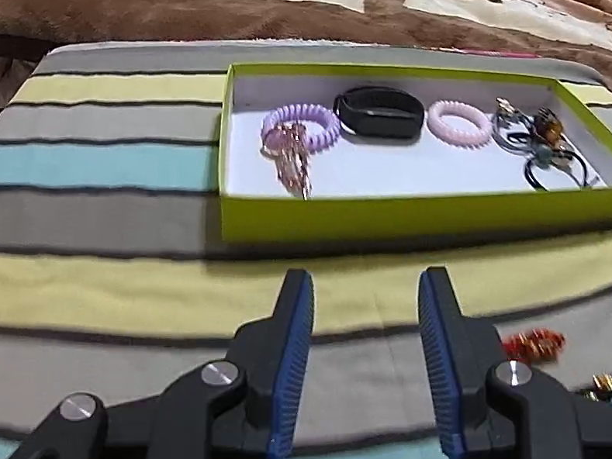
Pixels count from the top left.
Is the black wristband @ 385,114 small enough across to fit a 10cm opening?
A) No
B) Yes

B

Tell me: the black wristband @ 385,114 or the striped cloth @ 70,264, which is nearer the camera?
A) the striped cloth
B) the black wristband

A

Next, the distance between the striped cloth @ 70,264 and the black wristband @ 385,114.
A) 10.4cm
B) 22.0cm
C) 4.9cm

B

